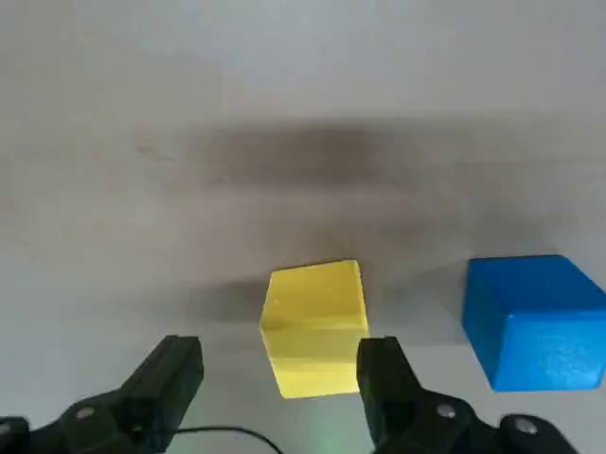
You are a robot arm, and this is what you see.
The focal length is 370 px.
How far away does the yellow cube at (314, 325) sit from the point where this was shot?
About 0.162 meters.
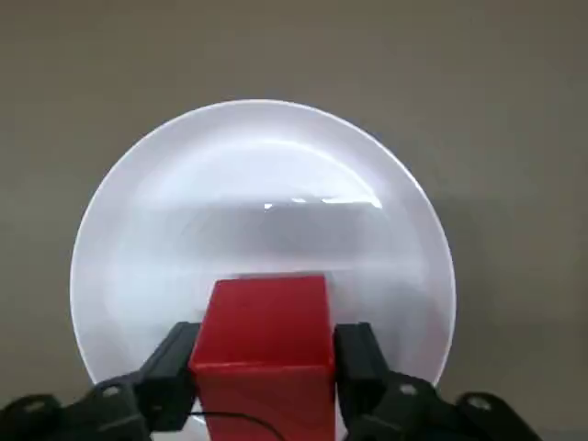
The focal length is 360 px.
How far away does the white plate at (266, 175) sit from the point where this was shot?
About 0.176 meters.
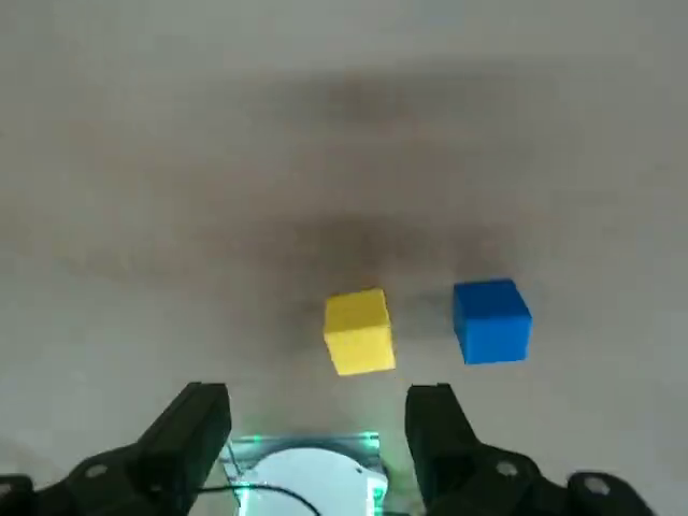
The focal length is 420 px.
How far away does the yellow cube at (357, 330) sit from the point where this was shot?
About 0.325 meters.
